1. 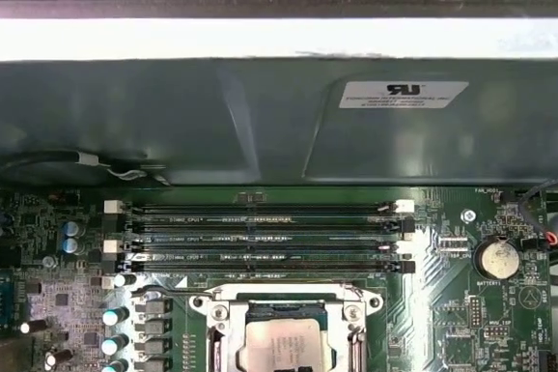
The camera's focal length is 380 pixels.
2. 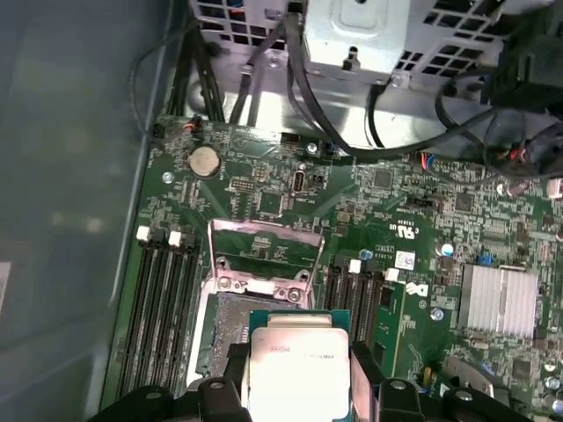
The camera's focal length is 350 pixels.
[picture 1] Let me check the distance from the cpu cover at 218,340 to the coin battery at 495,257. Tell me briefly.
It's about 152 millimetres.
